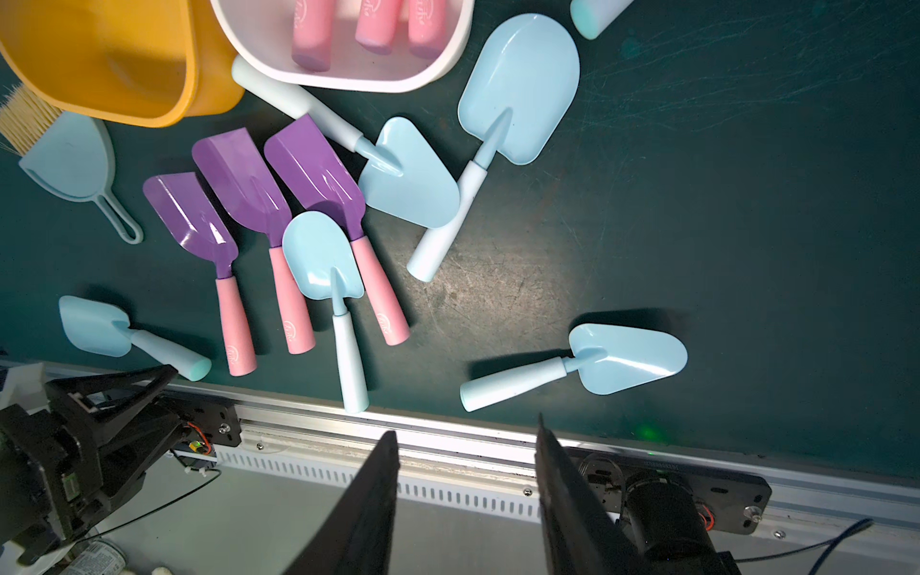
Operator: Suppose the pale blue plastic shovel at x=621, y=358 stays put and the purple shovel at x=174, y=192 is blown toward it. Would the purple shovel at x=174, y=192 drift to the right in the photo?
Options: no | yes
Robot: yes
Operator: If objects were handed over in order from the top of the image to the bottom, which of the purple shovel at x=174, y=192 or the pale blue plastic shovel at x=621, y=358 would be handed over first?
Options: the pale blue plastic shovel | the purple shovel
Robot: the purple shovel
Operator: To place a cup beside the pale blue plastic shovel at x=621, y=358 on the side away from the purple shovel at x=174, y=192, should it go left or right of the pale blue plastic shovel at x=621, y=358 in the image?
Options: right | left
Robot: right
